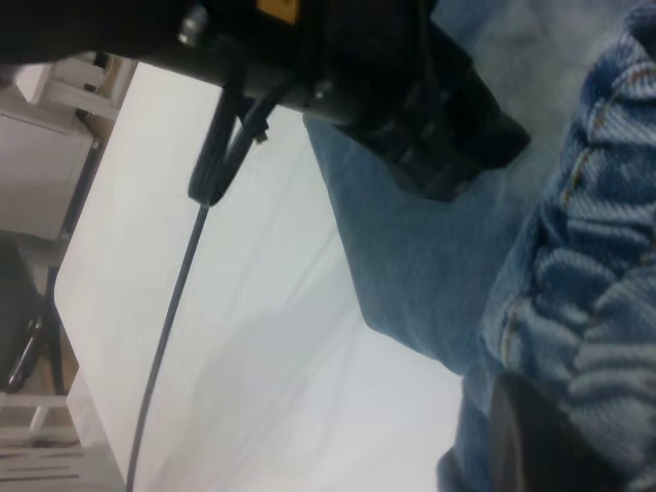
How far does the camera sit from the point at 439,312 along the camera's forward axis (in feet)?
1.031

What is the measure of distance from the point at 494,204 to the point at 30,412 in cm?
178.5

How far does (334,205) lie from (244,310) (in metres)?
0.140

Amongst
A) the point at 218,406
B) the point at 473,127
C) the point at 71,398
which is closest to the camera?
the point at 473,127

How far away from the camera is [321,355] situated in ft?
1.365

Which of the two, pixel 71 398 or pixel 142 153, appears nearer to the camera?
pixel 142 153

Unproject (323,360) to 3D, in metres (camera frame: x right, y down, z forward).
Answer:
(0.001, 0.072, 0.414)

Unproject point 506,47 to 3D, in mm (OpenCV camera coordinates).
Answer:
(94, -105, 322)

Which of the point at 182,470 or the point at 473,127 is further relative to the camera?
the point at 182,470

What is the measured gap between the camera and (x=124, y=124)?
742mm

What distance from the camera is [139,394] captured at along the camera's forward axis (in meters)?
0.594

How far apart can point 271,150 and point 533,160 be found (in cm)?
25.2

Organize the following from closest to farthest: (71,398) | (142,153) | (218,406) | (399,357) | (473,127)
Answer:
(473,127), (399,357), (218,406), (142,153), (71,398)

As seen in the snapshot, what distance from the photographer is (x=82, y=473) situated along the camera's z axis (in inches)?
54.86

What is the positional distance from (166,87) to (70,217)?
9.673ft

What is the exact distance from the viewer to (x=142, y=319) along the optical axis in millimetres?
615

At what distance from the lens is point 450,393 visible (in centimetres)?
33.6

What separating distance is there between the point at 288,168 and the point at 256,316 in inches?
4.56

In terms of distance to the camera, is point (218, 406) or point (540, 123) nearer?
point (540, 123)

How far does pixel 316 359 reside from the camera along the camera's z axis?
16.49 inches

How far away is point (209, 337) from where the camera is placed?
52.0 centimetres

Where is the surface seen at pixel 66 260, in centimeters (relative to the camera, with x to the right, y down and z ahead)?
(-33.0, 1.2, 80.8)

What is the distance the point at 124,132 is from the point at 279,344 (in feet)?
1.339
